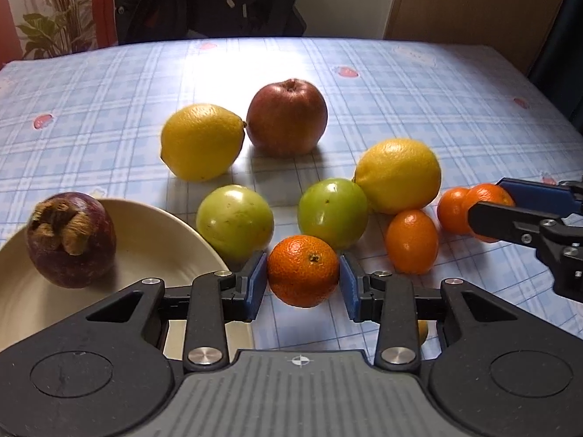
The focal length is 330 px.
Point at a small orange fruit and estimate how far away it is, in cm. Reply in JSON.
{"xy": [302, 265], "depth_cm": 14.0}
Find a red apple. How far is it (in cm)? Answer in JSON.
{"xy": [287, 114], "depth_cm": 23.2}
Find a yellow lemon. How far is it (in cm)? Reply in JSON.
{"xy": [399, 176], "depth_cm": 20.9}
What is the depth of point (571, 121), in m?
0.47
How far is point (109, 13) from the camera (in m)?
0.85
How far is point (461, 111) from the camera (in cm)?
34.7
